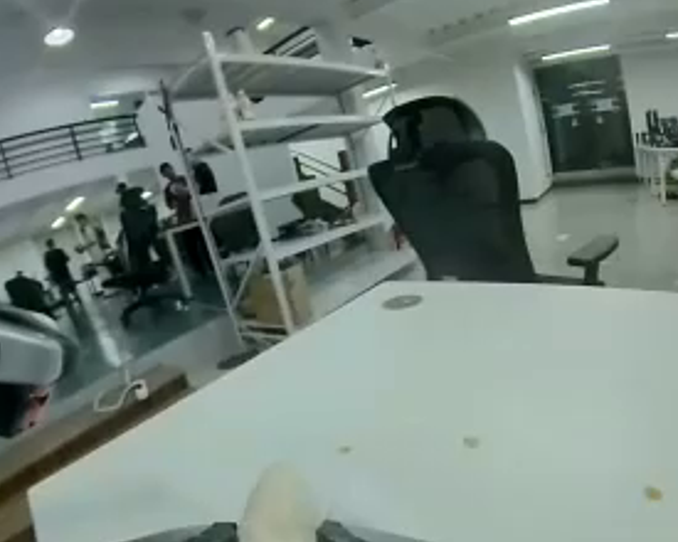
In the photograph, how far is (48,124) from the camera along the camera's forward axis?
4102 millimetres

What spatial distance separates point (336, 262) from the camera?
3843 mm

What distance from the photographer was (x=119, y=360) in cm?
222.9

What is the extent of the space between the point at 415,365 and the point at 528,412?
121 millimetres

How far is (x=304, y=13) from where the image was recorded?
12.086 ft

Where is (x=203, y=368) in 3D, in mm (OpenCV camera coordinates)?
(-962, 683, 2465)

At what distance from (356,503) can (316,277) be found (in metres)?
3.263

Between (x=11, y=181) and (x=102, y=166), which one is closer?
(x=11, y=181)

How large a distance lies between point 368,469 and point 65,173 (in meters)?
5.687

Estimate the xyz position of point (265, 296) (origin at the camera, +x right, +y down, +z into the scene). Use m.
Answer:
(-0.468, 0.159, 2.346)

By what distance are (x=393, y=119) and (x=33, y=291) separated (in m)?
3.599

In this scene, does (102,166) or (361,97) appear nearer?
(361,97)

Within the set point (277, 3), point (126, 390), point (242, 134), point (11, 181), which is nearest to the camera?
point (126, 390)

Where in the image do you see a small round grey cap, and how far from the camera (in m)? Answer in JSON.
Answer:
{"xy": [403, 304], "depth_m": 0.525}

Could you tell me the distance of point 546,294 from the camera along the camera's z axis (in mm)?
450

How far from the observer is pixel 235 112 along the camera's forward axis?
6.846 feet

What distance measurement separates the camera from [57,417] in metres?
1.619

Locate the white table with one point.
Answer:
(627,412)

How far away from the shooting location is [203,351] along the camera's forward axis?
2493 mm
